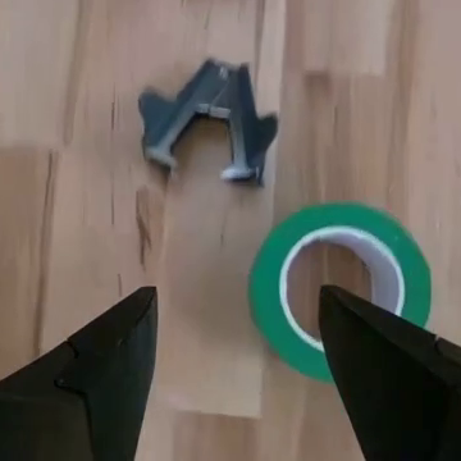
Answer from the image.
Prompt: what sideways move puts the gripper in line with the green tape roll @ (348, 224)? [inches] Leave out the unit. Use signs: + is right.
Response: +1.6

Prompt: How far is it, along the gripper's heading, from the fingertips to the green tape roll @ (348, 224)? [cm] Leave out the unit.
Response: 4.3

